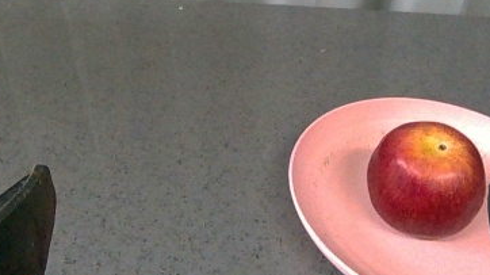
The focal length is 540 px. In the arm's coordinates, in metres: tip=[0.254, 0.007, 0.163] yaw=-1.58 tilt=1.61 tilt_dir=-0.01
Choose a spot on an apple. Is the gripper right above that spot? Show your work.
Apple: at (427, 175)
Where the gripper would land: below the picture
Offset right in the picture ≈ 0.135 m
Offset up in the picture ≈ 0.205 m
Picture right, in the arm's axes = (cos(yaw), sin(yaw)) = (cos(-1.58), sin(-1.58)) = (-0.009, -1.000)
Picture up, in the arm's axes = (-sin(yaw), cos(yaw)) = (1.000, -0.009)
Move = offset right · picture right + offset up · picture up = 0.135 · (-0.009, -1.000) + 0.205 · (1.000, -0.009) = (0.204, -0.137) m
Goal = tip + move = (0.254, 0.007) + (0.204, -0.137) = (0.458, -0.130) m
Length of the move = √(0.204² + (-0.137)²) = 0.246 m
Lined up (within 0.02 m)? 0.246 ≥ 0.02, so no
